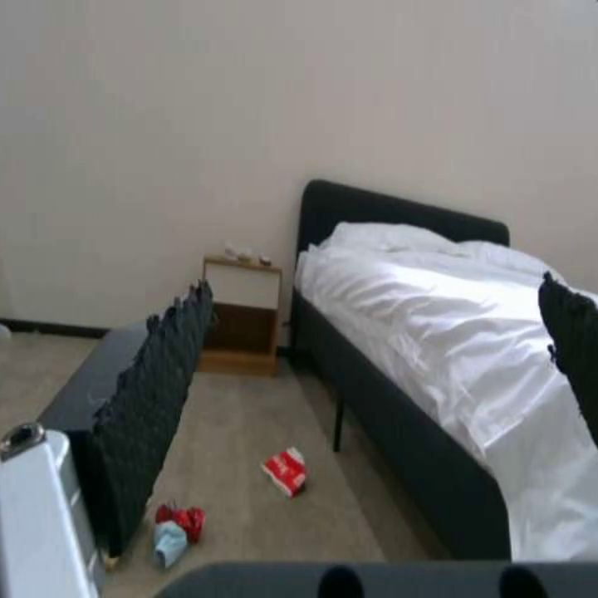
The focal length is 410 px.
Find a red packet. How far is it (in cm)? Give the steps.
Position in the image: (285, 468)
Edges: (276, 455), (303, 486)
Span in the image = √((303 - 276)² + (486 - 455)²) = 41 px
Physical span ≈ 13.9 cm
Distance from the camera = focal length × physical span / span in the image = 410 × 13.9 / 41 = 139.0 cm
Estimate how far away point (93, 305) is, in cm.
215.0
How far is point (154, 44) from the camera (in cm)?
207.4
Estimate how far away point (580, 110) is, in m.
2.920
